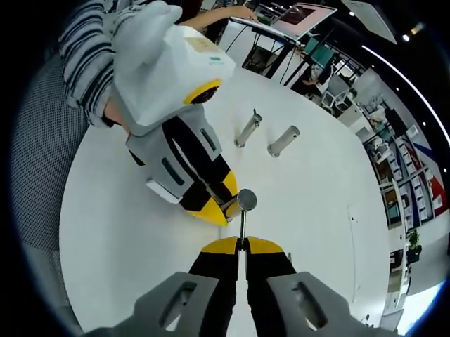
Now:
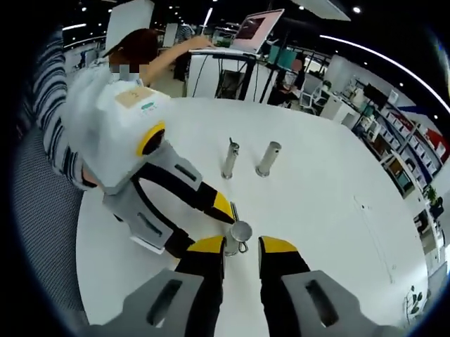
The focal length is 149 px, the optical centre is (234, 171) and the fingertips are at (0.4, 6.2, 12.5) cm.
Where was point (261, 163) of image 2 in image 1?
[275, 143]
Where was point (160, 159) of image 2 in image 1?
[190, 117]
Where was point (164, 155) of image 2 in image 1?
[195, 114]
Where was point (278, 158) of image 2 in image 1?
[292, 143]
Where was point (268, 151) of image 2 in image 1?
[286, 133]
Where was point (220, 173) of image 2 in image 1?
[233, 138]
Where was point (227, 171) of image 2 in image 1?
[241, 140]
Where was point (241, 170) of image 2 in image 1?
[254, 144]
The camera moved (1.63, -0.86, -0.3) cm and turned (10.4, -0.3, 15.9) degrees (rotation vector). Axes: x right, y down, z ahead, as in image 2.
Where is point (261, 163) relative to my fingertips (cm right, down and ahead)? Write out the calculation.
In image 1: (275, 143)
Lens distortion: small
Corrected for the turn = (275, 143) rotated by (-10.4, 0.3, -15.9) degrees = (269, 160)
Shift in x = 269 - 261 = 8 px, too small to triangulate
Depth by eye ≈ 25.7 cm
Right of the camera = (x - centre x) * depth / focal length = (261 - 234) * 25.7 / 149 = 4.7 cm
Down from the camera = (y - centre y) * depth / focal length = (163 - 171) * 25.7 / 149 = -1.4 cm
From the fingertips = (right, down, depth) - fingertips = (4.7, -1.4, 25.7) - (0.4, 6.2, 12.5) = (4.3, -7.6, 13.2) cm
Is that point where the fingertips would close? no
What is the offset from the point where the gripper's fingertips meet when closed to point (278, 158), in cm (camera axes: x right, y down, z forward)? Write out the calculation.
In image 1: (292, 143)
Lens distortion: small
Corrected for the turn = (292, 143) rotated by (-10.4, 0.3, -15.9) degrees = (285, 156)
Shift in x = 285 - 278 = 7 px, too small to triangulate
Depth by eye ≈ 31.3 cm
Right of the camera ≈ 9.7 cm
Down from the camera ≈ -2.9 cm
From the fingertips = (right, down, depth) - fingertips = (9.7, -2.9, 31.3) - (0.4, 6.2, 12.5) = (9.3, -9.1, 18.8) cm
Is that point where the fingertips would close? no
